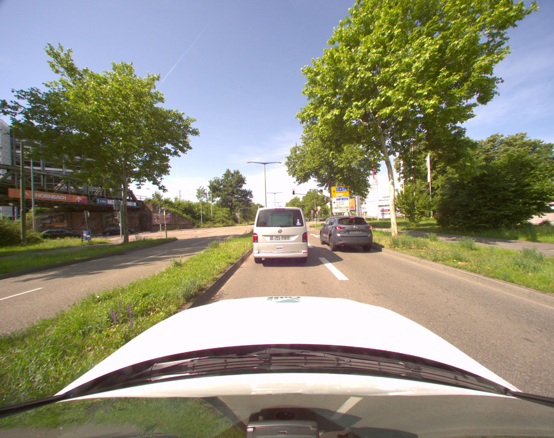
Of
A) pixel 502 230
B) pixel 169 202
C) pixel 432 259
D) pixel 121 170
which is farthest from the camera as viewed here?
pixel 169 202

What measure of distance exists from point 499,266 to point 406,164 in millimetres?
10849

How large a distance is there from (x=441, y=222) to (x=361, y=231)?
13385 millimetres

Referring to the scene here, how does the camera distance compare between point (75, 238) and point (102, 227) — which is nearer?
point (75, 238)

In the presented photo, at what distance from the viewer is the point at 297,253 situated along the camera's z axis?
6.47m

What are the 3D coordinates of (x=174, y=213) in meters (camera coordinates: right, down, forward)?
(-24.50, -0.93, 47.70)

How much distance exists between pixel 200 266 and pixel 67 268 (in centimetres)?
706

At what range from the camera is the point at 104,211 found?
4197 cm

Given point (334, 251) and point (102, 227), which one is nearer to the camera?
point (334, 251)

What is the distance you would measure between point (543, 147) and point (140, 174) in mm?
90115

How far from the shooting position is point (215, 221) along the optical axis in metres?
56.4

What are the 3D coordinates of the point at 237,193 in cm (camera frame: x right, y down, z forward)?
(-1593, -886, 7709)

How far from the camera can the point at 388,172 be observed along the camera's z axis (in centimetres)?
1223

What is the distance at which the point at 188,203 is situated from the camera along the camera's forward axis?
176 ft

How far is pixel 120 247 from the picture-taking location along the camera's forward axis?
44.0 feet

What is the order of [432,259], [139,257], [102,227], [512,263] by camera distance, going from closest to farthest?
[512,263], [432,259], [139,257], [102,227]

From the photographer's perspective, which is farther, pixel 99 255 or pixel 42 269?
pixel 99 255

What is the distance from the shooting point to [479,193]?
44.1 ft

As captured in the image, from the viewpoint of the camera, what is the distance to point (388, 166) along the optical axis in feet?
40.0

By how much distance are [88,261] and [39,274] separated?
2490 millimetres

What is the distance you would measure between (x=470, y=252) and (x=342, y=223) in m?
4.49

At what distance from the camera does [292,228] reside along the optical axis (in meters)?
6.56

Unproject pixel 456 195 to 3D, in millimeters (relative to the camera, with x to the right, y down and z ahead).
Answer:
(13169, -1646, 15504)
